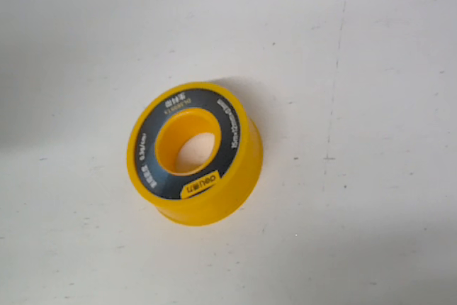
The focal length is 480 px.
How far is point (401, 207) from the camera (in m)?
0.183
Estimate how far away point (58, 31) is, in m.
0.268
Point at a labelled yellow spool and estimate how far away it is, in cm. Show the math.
Pixel: (190, 184)
Endpoints: (148, 106), (244, 201)
Span in pixels = √((244 − 148)² + (201 − 106)²) = 135 px
Actual span ≈ 5.8 cm
Depth = focal length × actual span ÷ span in pixels = 480 × 5.8 ÷ 135 = 20.6 cm
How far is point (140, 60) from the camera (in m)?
0.245
